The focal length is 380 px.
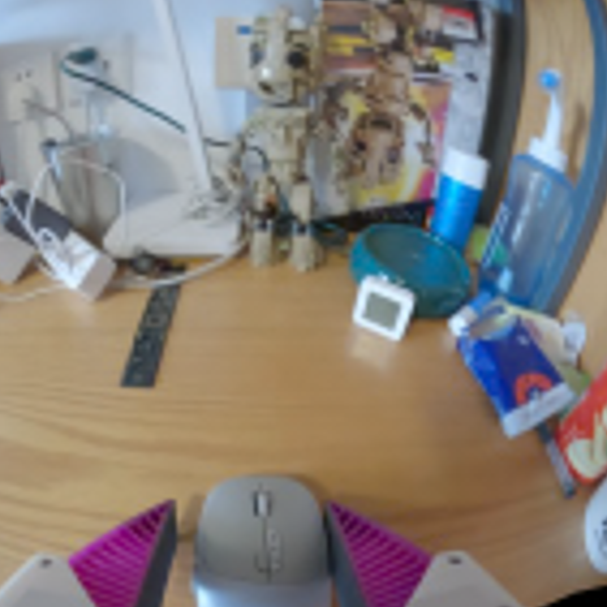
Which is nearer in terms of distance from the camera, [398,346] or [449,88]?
[398,346]

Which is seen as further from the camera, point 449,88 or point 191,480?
point 449,88

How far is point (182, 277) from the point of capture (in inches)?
13.38

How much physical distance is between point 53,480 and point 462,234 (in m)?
0.433

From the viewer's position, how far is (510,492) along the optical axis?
8.08 inches

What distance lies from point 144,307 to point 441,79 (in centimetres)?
37.7

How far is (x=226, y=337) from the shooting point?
0.954 feet

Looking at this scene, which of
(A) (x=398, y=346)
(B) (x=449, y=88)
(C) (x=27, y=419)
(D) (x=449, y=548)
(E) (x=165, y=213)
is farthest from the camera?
(E) (x=165, y=213)

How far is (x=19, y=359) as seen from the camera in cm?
24.6

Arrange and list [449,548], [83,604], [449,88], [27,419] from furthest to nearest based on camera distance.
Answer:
1. [449,88]
2. [27,419]
3. [449,548]
4. [83,604]

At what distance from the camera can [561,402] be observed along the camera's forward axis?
0.238m

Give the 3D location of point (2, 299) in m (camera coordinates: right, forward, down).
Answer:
(-0.313, 0.304, -0.018)

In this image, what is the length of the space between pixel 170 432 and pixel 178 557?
0.271ft

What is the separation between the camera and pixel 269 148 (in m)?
0.332

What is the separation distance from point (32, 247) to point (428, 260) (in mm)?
415

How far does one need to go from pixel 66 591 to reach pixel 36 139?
1.646 feet

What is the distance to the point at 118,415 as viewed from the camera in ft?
0.726

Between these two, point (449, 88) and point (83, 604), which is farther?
point (449, 88)

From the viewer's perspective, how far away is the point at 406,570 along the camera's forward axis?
3.60 inches

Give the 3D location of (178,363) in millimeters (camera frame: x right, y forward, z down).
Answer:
(-91, 263, 43)

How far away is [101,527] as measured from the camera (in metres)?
0.159

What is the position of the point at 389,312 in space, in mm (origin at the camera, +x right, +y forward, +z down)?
(69, 297, 5)

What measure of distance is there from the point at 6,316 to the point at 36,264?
0.286 feet
